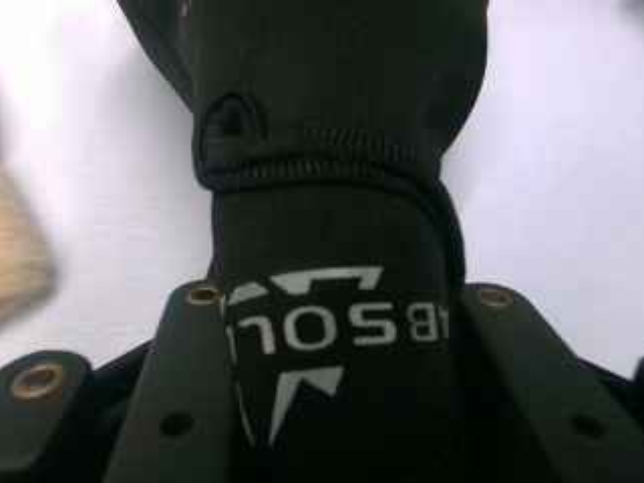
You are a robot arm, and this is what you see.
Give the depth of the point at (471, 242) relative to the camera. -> 15.2 centimetres
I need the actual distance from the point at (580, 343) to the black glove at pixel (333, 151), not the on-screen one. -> 12.0 centimetres
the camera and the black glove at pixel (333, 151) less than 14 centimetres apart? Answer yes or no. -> yes
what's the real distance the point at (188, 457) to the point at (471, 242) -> 12.5 centimetres
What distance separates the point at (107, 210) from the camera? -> 14.7 centimetres
